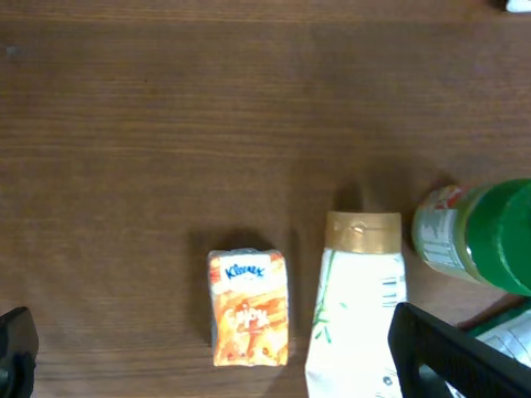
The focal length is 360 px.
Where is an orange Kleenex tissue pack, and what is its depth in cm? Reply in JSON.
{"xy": [248, 270], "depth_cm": 24.2}
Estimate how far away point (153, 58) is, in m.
0.272
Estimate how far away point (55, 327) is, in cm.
26.2
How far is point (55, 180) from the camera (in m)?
0.266
